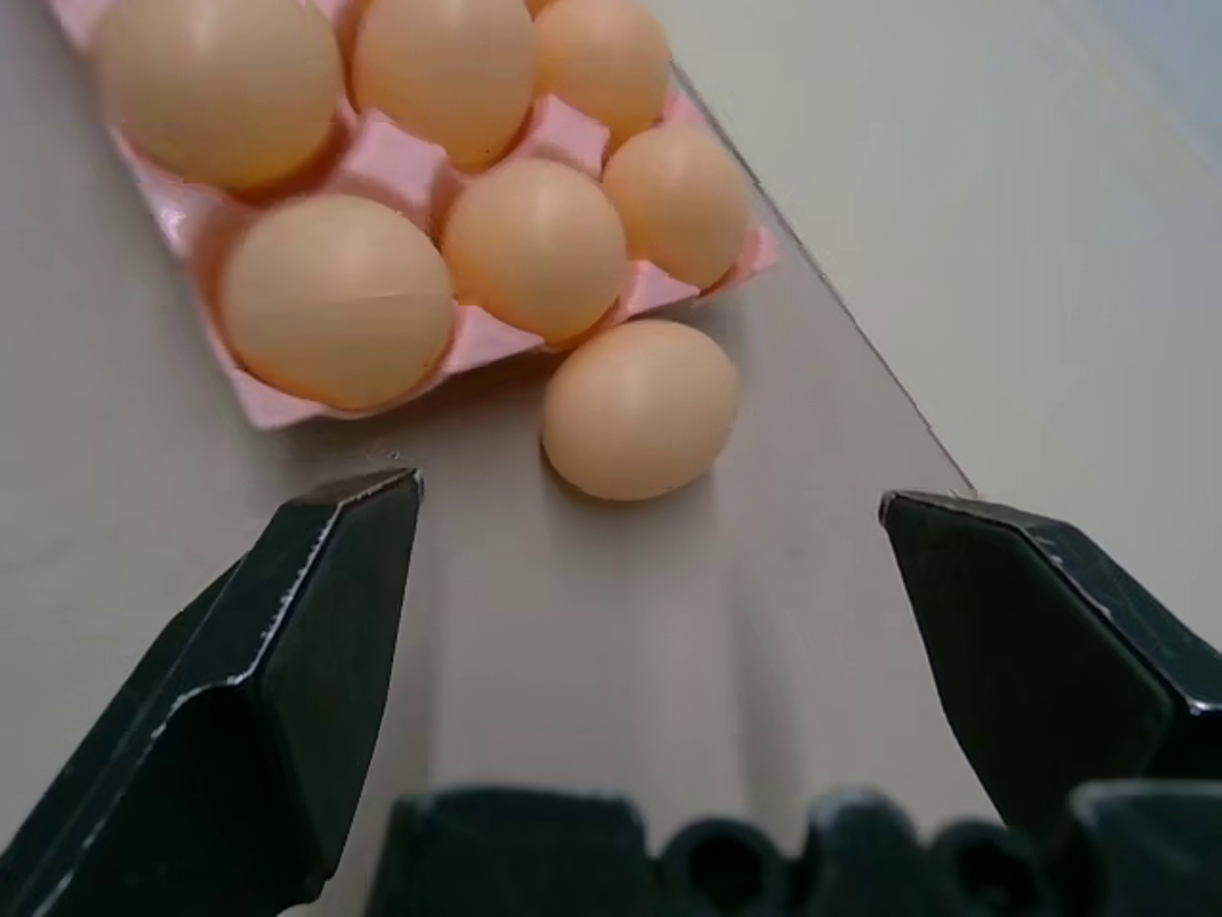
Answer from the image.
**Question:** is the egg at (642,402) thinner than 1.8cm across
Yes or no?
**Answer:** no

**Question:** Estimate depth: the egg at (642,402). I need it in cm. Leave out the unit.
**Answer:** 15.2

